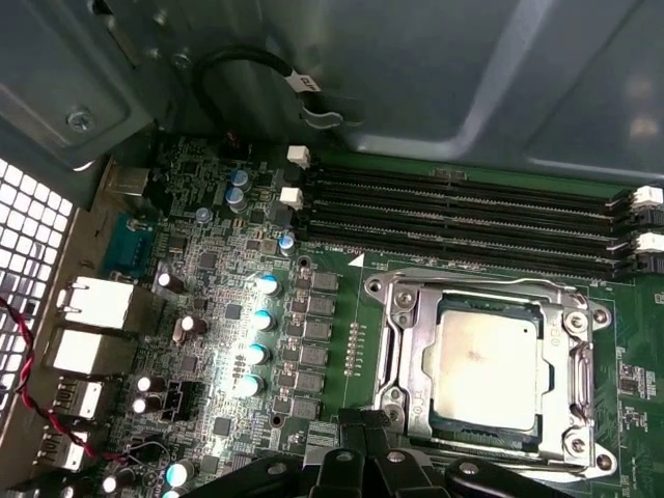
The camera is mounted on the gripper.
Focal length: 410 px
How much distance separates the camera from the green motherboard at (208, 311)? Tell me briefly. The green motherboard at (208, 311) is at a depth of 177 millimeters.
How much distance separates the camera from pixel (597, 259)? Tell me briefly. Pixel (597, 259) is at a depth of 175 millimeters.
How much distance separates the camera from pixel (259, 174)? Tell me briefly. Pixel (259, 174) is at a depth of 194 millimeters.
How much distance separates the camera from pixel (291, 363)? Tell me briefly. Pixel (291, 363) is at a depth of 169 millimeters.
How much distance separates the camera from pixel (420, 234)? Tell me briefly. Pixel (420, 234) is at a depth of 181 millimeters.
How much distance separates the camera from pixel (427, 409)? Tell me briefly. Pixel (427, 409) is at a depth of 156 millimeters.
